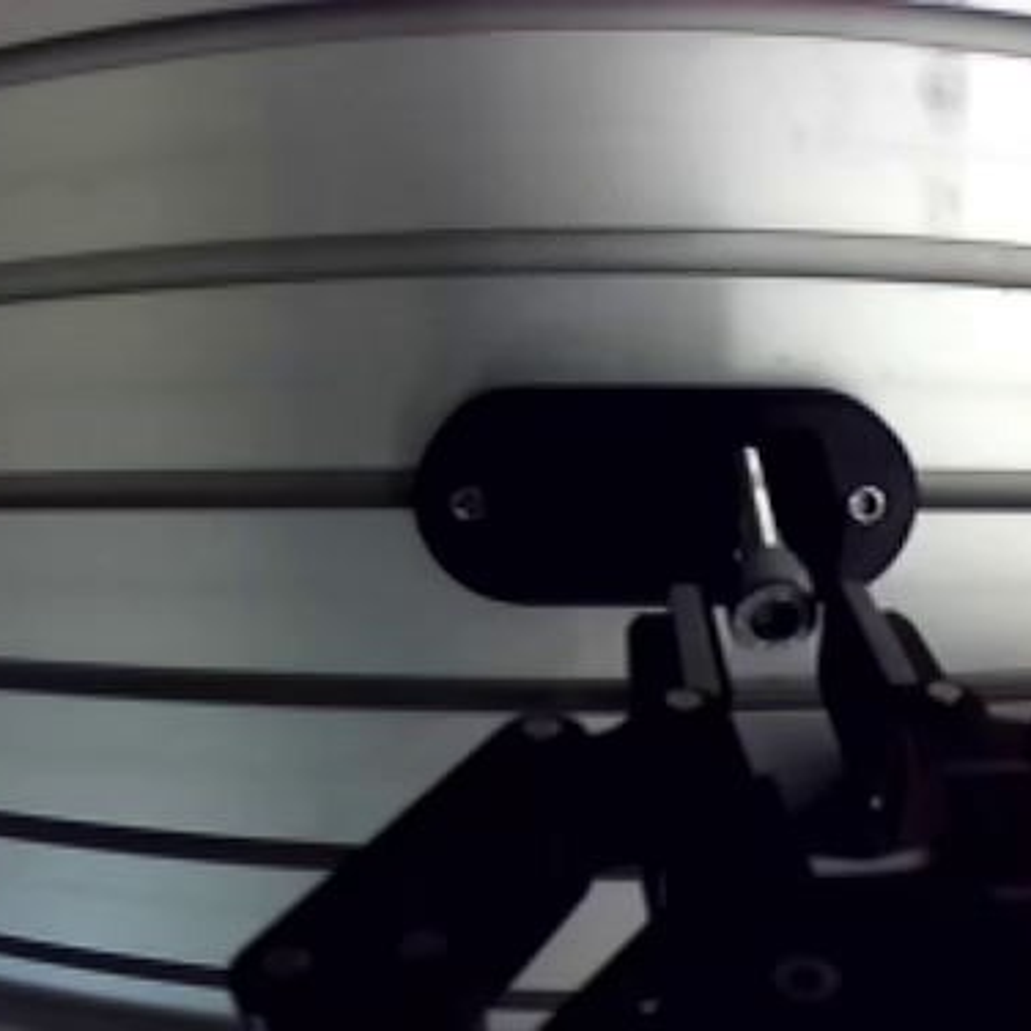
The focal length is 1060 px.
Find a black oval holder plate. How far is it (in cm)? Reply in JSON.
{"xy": [574, 492], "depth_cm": 21.3}
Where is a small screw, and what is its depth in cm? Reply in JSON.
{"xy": [867, 500], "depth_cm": 21.5}
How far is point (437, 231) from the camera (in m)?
0.21
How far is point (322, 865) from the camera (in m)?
0.26
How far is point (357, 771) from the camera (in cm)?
24.9
